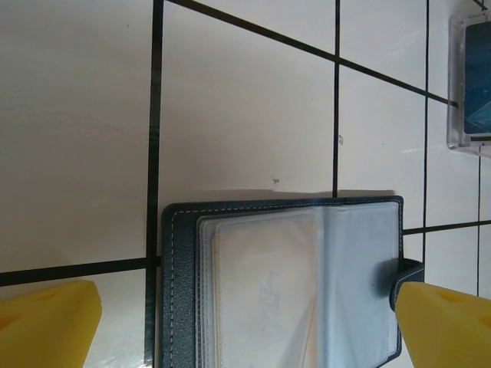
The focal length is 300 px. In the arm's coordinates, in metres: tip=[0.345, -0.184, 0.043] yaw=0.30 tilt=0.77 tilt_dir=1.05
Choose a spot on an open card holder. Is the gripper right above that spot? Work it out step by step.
Open card holder: at (276, 284)
Spot straight below the gripper: (211, 278)
Error right in the picture ≈ 0.032 m
Error up in the picture ≈ -0.008 m
Picture right, in the arm's axes = (cos(yaw), sin(yaw)) = (cos(0.30), sin(0.30)) = (0.955, 0.296)
Picture up, in the arm's axes = (-sin(yaw), cos(yaw)) = (-0.296, 0.955)
Move = error right · picture right + error up · picture up = 0.032 · (0.955, 0.296) + (-0.008) · (-0.296, 0.955) = (0.033, 0.002) m
Target = tip + move = (0.345, -0.184) + (0.033, 0.002) = (0.378, -0.182) m
Distance to move = √(0.033² + 0.002²) = 0.033 m
Lined up (within 0.02 m)? 0.033 ≥ 0.02, so no
